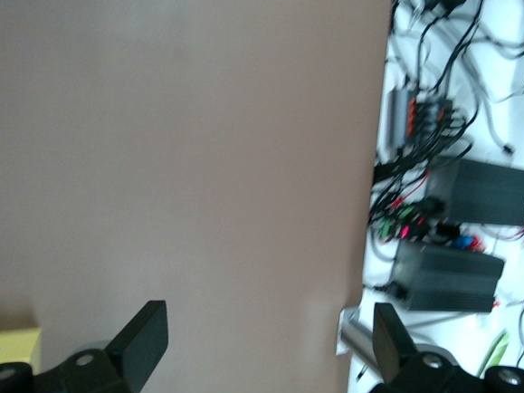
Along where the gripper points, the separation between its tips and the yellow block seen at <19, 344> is 8.3 in.
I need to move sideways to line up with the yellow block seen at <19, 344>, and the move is 11.5 in left.
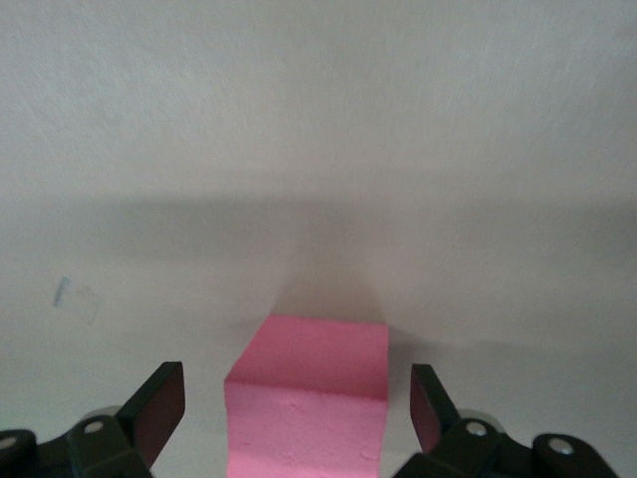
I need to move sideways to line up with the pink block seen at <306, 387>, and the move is 0.2 in right.
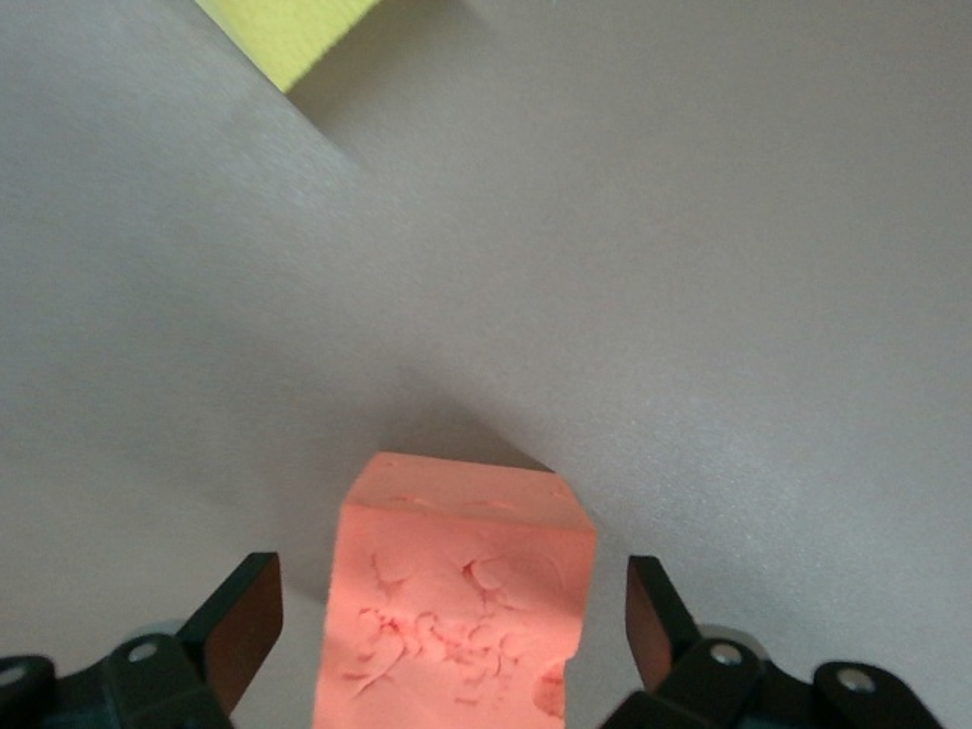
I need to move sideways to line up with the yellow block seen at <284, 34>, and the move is 1.8 in left.
